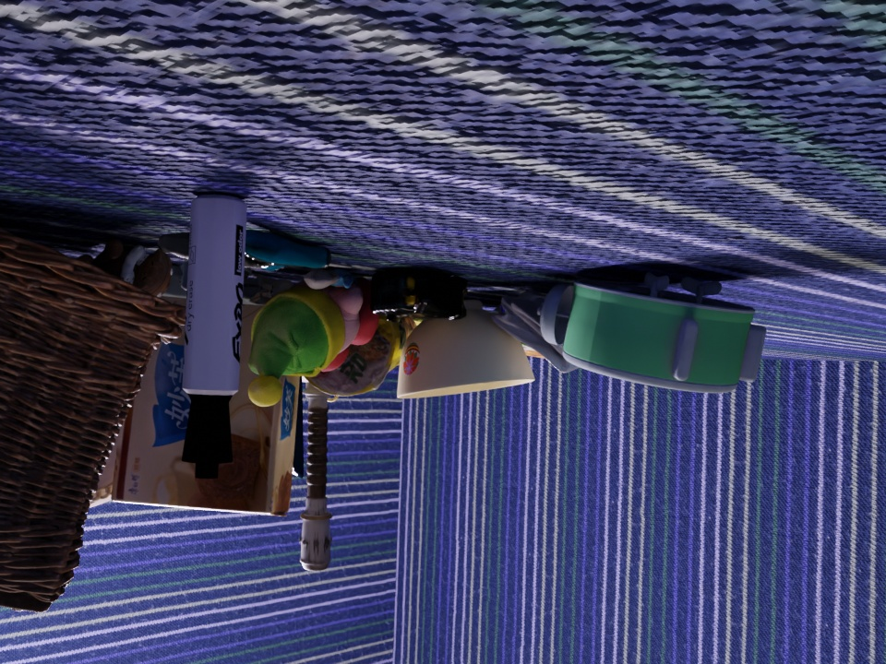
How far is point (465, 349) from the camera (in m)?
0.692
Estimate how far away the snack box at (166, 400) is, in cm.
77.6
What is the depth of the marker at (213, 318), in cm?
38.1
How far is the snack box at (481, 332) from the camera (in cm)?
86.5
